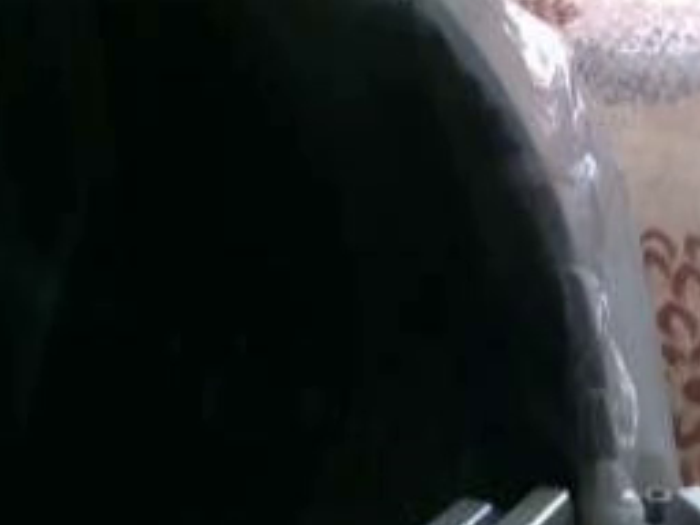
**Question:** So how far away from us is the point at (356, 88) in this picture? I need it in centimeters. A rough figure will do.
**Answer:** 21 cm

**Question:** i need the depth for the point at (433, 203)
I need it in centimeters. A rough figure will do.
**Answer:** 21 cm

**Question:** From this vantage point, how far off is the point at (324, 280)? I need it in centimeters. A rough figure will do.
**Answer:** 23 cm

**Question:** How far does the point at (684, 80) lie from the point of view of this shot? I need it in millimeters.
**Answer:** 1565 mm

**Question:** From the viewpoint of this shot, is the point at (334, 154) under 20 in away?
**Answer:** yes

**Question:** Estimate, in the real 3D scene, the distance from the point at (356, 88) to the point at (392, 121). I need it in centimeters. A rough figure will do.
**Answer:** 1 cm

